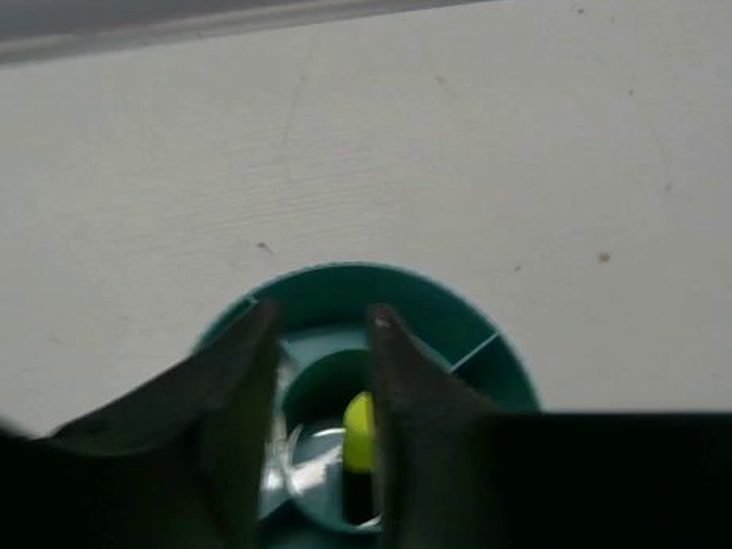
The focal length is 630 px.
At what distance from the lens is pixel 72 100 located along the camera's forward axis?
0.40m

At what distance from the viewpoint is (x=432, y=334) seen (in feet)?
0.99

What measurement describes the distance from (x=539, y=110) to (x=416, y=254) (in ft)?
0.47

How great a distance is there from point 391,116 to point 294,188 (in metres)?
0.09

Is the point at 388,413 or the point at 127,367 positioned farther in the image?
the point at 127,367

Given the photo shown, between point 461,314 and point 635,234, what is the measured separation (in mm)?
183

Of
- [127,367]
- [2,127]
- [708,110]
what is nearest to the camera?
[127,367]

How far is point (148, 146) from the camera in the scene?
0.39 meters

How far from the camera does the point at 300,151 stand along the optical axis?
1.302 ft

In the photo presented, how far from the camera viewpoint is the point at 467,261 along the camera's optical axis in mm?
376

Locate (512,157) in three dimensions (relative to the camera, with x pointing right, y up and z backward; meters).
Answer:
(0.095, 0.077, -0.408)

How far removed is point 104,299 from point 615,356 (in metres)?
0.29

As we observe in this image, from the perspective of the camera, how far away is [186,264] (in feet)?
1.18

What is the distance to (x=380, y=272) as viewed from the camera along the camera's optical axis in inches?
10.73

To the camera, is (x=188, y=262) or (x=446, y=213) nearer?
(x=188, y=262)

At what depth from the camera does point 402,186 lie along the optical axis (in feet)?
1.29

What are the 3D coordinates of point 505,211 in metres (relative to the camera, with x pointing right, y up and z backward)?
(0.087, 0.039, -0.392)

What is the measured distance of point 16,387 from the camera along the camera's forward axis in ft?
1.06

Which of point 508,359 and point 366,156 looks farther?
point 366,156

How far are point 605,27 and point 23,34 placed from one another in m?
0.43

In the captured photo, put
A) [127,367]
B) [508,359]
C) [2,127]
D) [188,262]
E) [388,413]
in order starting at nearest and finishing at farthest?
[388,413]
[508,359]
[127,367]
[188,262]
[2,127]

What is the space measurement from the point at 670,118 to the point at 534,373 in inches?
8.54

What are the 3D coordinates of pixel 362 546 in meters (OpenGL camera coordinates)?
(-0.001, -0.115, -0.268)
